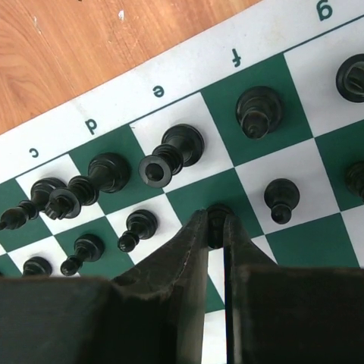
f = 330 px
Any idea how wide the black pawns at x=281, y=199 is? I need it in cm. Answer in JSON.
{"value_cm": 1.5}
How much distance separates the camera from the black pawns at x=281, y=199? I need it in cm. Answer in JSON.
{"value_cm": 14.2}
